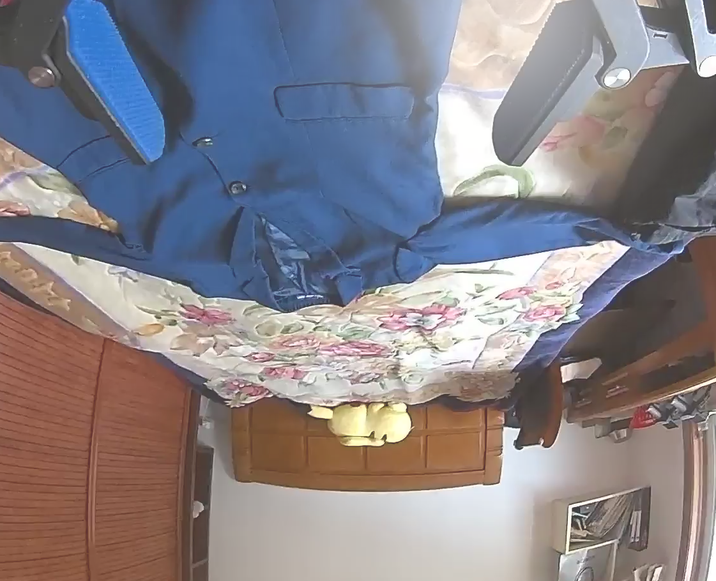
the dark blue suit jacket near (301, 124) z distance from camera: 0.36 m
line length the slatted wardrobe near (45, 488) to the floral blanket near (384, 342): 1.10 m
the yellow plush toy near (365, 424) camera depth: 1.69 m
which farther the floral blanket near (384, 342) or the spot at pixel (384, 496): The spot at pixel (384, 496)
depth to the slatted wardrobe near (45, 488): 0.75 m
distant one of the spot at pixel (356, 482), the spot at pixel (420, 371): The spot at pixel (356, 482)
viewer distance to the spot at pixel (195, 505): 1.61 m
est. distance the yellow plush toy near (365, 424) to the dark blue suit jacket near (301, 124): 1.54 m
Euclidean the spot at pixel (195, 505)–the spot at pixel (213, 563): 0.51 m
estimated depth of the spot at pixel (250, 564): 1.73 m
